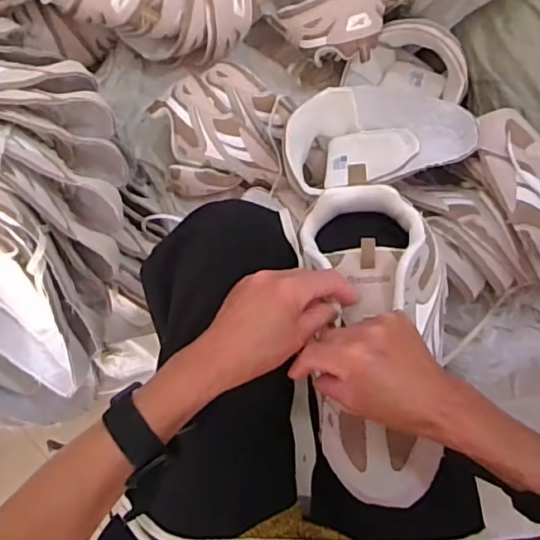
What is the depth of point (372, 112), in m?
0.697
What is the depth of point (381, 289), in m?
0.420
